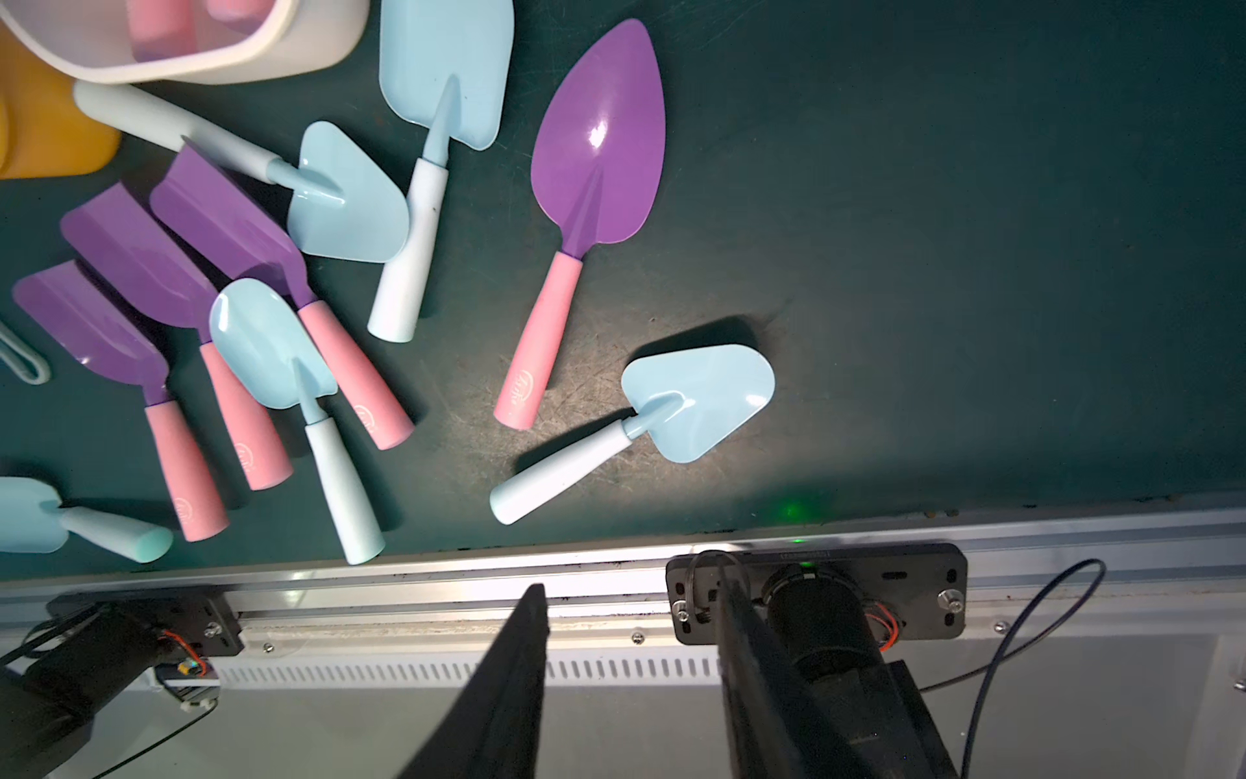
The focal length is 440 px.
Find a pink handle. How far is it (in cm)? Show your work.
Location: (547, 322)
Endpoints: (510, 426), (570, 256)
Apparent size = sqrt((570 - 510)**2 + (426 - 256)**2) = 180 px
Real size ~ 10.2 cm
Depth = focal length * real size / apparent size = 440 * 10.2 / 180 = 24.9 cm
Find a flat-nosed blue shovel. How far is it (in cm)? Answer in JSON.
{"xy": [266, 347], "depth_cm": 29.9}
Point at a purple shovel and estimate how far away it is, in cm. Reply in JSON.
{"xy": [599, 150], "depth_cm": 24.0}
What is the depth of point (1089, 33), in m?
0.20
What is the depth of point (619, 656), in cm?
35.6
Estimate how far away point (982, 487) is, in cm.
27.8
